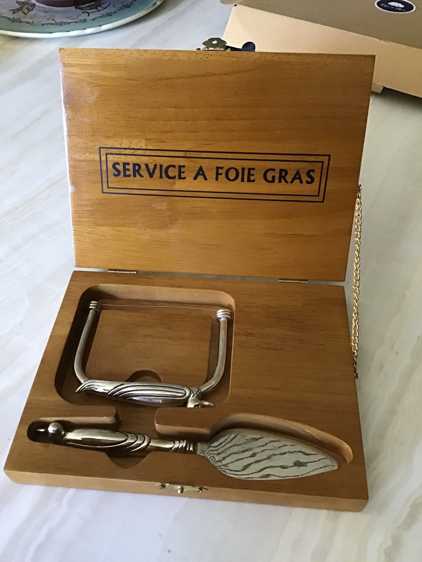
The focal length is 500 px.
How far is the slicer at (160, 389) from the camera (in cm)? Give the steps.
Endpoints: (75, 352), (225, 360)
True size ≈ 11.7 cm
Size in pixels = √((225 - 75)² + (360 - 352)²) = 150 px
Depth = focal length × true size / size in pixels = 500 × 11.7 / 150 = 39.0 cm
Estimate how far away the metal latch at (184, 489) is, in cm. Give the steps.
Endpoints: (155, 485), (206, 490)
True size ≈ 3.2 cm
Size in pixels = √((206 - 155)² + (490 - 485)²) = 51 px
Depth = focal length × true size / size in pixels = 500 × 3.2 / 51 = 31.4 cm
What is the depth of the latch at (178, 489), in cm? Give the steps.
Endpoints: (155, 485), (207, 490)
True size ≈ 3.3 cm
Size in pixels = √((207 - 155)² + (490 - 485)²) = 52 px
Depth = focal length × true size / size in pixels = 500 × 3.3 / 52 = 31.7 cm
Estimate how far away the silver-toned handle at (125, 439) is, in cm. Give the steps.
Endpoints: (37, 430), (193, 452)
True size ≈ 10.8 cm
Size in pixels = √((193 - 37)² + (452 - 430)²) = 158 px
Depth = focal length × true size / size in pixels = 500 × 10.8 / 158 = 34.2 cm
